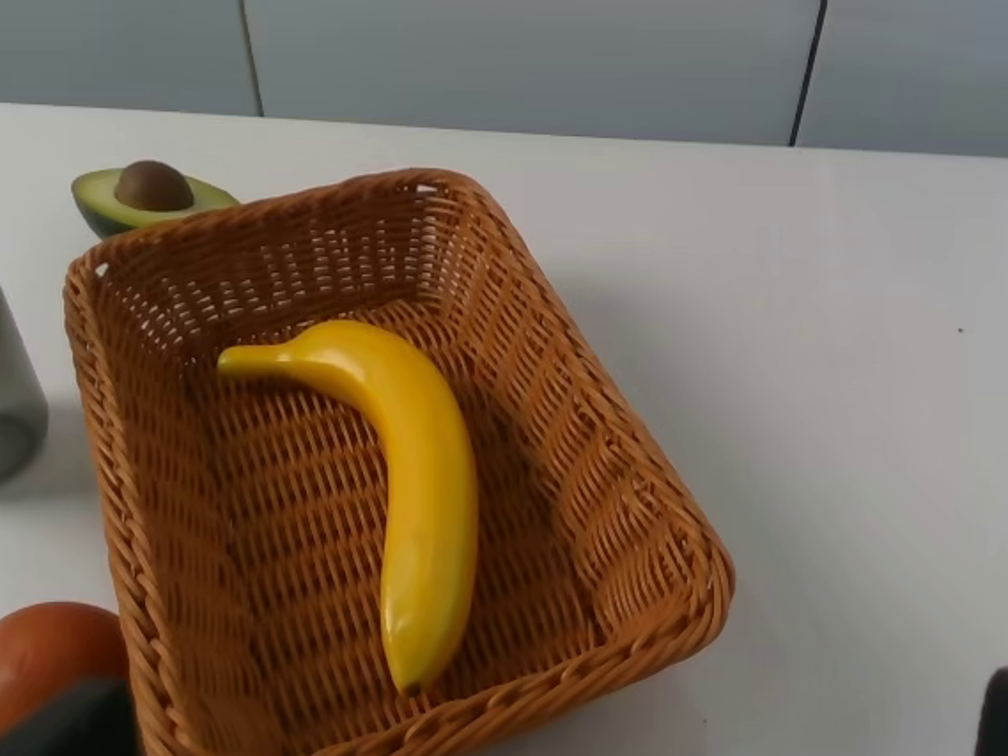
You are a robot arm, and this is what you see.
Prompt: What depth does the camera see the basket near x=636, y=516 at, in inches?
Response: 16.1 in

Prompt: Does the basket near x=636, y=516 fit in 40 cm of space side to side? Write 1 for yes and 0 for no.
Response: 1

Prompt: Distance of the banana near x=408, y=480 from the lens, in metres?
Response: 0.422 m

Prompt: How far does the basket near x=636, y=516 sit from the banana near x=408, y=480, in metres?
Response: 0.091 m

